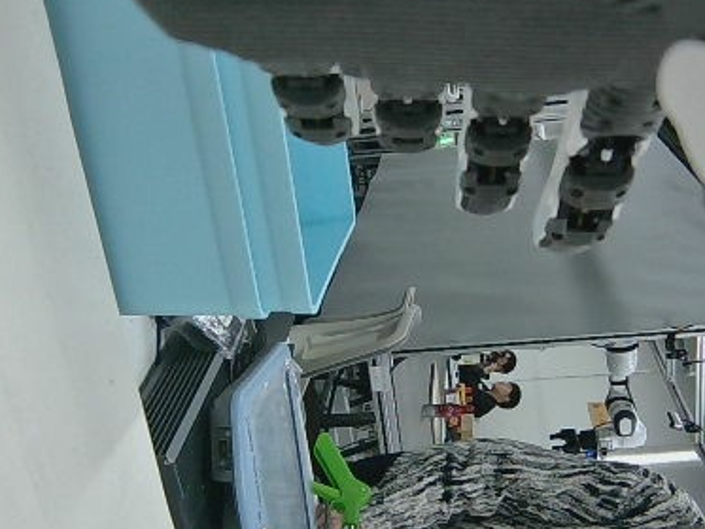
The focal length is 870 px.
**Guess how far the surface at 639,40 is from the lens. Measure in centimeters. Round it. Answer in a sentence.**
Looking through the camera, the surface at 639,40 is about 8 cm away.

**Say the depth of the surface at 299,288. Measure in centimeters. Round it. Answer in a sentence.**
In this image, the depth of the surface at 299,288 is roughly 53 cm.

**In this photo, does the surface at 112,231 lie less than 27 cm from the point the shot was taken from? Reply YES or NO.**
NO

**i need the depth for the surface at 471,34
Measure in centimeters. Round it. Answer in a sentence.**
The surface at 471,34 sits 9 cm from the camera.

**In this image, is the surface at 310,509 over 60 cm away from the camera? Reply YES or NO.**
YES

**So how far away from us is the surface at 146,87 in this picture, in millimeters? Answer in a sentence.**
Seen from the camera, the surface at 146,87 lies at a depth of 497 mm.

